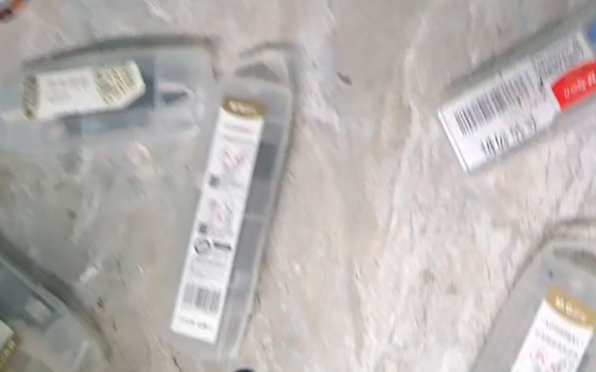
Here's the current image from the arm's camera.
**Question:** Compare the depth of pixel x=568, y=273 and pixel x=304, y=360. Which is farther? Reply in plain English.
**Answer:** It would be pixel x=304, y=360.

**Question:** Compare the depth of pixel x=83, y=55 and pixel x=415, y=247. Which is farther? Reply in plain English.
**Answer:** It would be pixel x=83, y=55.

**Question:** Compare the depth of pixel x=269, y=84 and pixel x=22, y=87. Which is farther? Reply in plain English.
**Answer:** It would be pixel x=22, y=87.

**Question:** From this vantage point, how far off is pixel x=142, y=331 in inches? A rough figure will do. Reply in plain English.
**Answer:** 13 in from the camera.

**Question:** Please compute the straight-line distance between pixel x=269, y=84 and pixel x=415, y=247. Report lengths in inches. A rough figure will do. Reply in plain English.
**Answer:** 4 in or so.

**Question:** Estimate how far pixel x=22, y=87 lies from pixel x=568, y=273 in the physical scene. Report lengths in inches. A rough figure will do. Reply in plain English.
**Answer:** 13 in

